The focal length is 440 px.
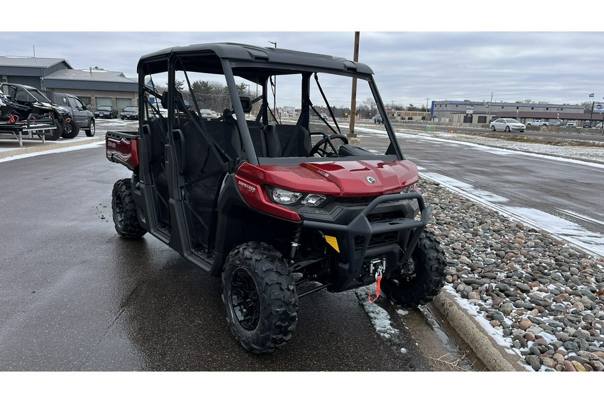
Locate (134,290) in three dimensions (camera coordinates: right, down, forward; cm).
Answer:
(-162, 86, 428)

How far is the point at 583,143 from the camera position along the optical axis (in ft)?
86.4

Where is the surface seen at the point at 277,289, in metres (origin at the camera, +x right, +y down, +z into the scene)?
(-0.16, 0.59, 2.96)

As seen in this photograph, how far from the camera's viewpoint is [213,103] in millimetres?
4152

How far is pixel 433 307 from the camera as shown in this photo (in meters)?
4.20

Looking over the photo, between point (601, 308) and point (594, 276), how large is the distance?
2.79 ft

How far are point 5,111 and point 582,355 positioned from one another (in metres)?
18.0

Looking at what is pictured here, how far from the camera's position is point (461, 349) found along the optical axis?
3.46 m

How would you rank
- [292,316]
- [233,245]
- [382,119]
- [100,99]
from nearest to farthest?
1. [292,316]
2. [233,245]
3. [382,119]
4. [100,99]

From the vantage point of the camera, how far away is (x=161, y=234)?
4.61 metres

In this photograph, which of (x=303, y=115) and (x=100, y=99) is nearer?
(x=303, y=115)

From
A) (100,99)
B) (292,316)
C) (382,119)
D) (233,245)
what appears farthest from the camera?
(100,99)

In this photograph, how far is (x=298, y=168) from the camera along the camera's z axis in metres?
3.23

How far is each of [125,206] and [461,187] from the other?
7.67 m

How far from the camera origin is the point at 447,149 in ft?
70.1

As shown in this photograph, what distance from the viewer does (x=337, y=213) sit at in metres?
2.96

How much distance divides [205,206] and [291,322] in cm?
163

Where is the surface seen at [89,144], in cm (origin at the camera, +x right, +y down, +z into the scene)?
(-936, -253, 1947)

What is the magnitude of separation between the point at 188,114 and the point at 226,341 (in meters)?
2.08

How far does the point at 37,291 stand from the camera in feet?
13.6

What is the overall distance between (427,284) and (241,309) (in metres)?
1.59

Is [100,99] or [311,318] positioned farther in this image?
[100,99]

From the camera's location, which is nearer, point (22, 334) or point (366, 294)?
point (22, 334)
